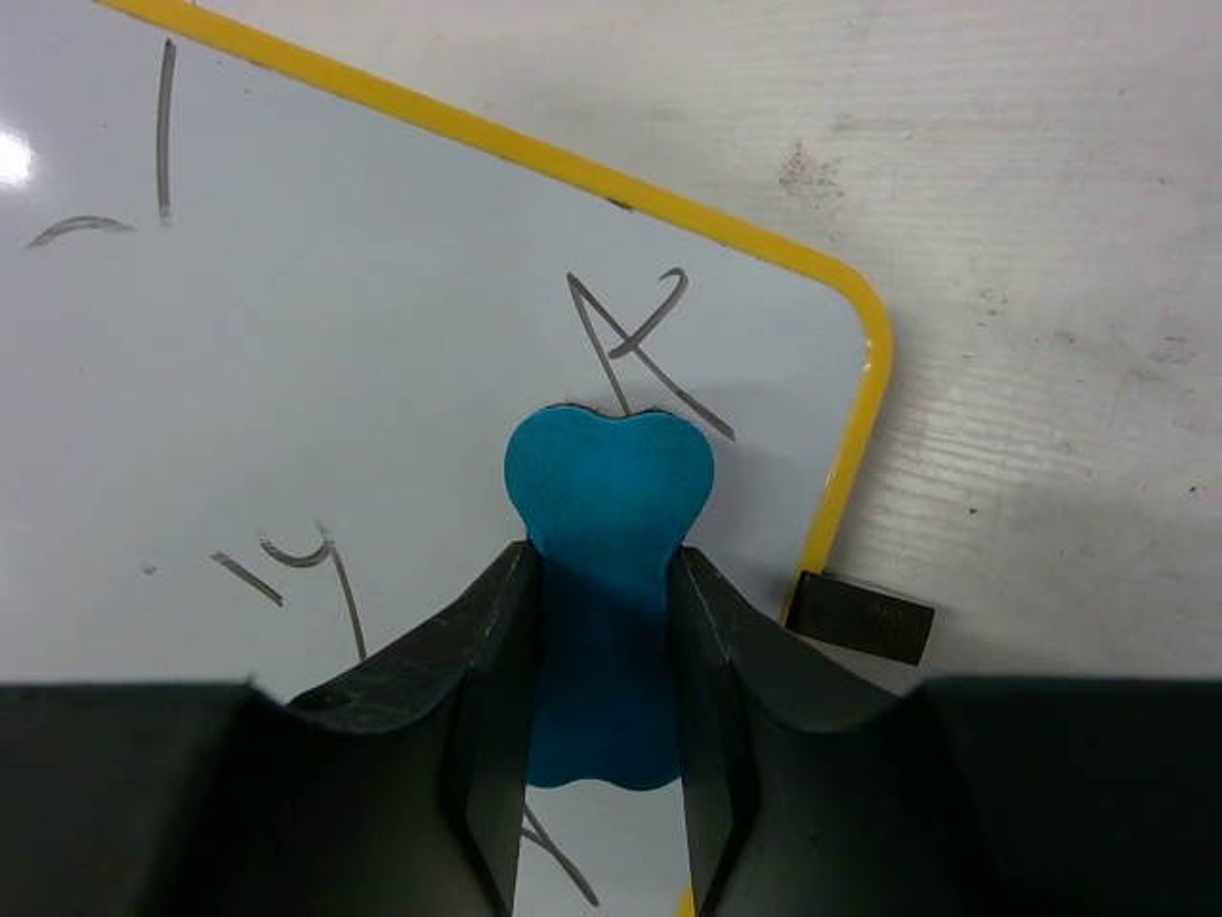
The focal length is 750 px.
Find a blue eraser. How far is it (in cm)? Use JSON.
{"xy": [608, 491], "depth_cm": 13.8}
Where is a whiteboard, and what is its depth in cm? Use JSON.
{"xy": [384, 281], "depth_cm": 15.1}
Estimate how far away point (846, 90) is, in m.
0.20
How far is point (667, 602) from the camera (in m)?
0.14
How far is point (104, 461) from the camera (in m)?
0.14
